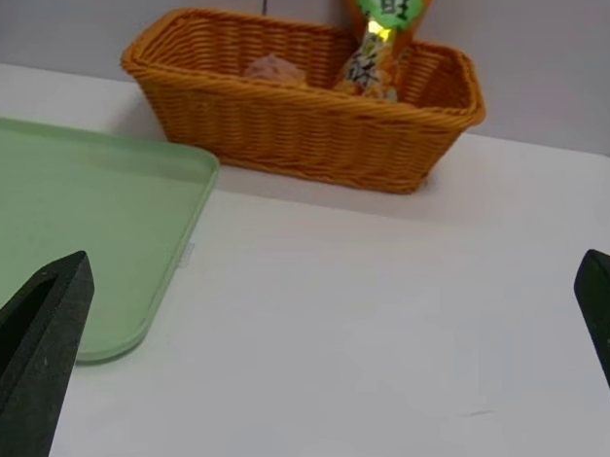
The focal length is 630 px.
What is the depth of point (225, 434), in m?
0.327
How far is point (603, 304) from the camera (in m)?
0.110
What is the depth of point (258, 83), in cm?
48.0
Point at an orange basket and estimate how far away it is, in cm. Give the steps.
Position in the image: (313, 132)
Endpoints: (124, 69), (466, 128)
Size in the image = sqrt((466 - 124)^2 + (128 - 69)^2) = 347 px
Actual size: about 26.3 cm
Distance from the camera = focal length * actual size / size in the image = 630 * 26.3 / 347 = 47.7 cm
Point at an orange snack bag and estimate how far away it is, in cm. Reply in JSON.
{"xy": [400, 1], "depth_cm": 54.2}
